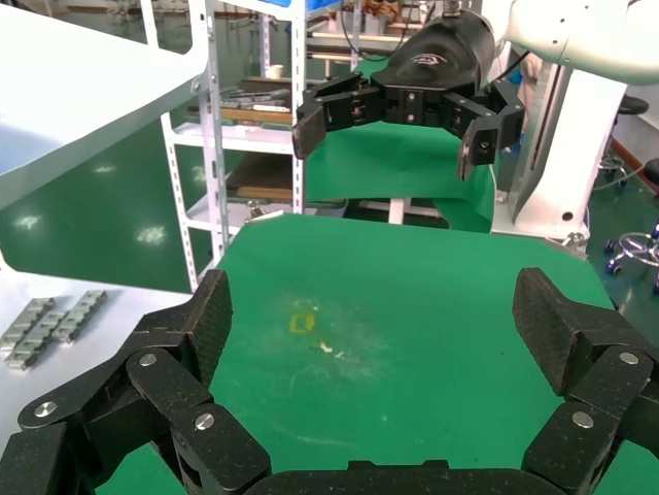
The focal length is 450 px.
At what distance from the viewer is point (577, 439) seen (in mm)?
79

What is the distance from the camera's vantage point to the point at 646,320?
1845mm

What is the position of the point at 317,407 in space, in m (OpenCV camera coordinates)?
(-0.012, 0.160, 0.444)

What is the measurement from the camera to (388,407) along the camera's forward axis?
44.8 cm

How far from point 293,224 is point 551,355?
0.636m

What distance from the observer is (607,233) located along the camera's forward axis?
238.9 cm

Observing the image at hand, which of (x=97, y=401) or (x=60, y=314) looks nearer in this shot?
(x=97, y=401)

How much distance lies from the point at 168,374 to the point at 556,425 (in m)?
0.082

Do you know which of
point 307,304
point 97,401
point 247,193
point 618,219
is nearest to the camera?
point 97,401

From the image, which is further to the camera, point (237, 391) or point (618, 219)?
point (618, 219)

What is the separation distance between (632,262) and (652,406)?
101.15 inches

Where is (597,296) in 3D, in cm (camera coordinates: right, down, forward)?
(37.8, 6.9, 61.9)

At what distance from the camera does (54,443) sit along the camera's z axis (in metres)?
0.084

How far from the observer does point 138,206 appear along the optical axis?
2340 millimetres

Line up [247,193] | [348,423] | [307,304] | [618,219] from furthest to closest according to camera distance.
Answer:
[618,219], [247,193], [307,304], [348,423]

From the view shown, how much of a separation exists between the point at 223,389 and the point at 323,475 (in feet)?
1.367

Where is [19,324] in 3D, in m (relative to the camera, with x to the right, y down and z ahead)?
(-0.426, 0.105, 0.618)

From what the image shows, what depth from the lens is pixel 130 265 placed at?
191.6cm

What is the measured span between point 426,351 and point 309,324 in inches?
5.65

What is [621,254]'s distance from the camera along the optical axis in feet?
6.938

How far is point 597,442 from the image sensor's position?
7.8 centimetres

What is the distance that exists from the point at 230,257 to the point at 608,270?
2101mm
